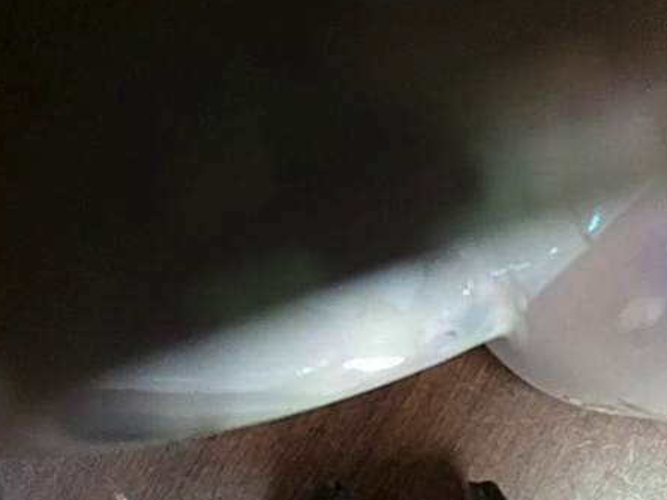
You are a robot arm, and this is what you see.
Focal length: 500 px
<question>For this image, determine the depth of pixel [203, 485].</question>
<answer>Maybe 10.1 cm.</answer>
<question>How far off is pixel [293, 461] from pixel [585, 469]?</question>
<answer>About 6.4 cm.</answer>
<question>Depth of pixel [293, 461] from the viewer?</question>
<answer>Its depth is about 10.1 cm.</answer>
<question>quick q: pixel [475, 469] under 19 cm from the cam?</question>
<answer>yes</answer>
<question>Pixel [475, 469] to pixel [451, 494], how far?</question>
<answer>Best guess: 0.8 cm.</answer>
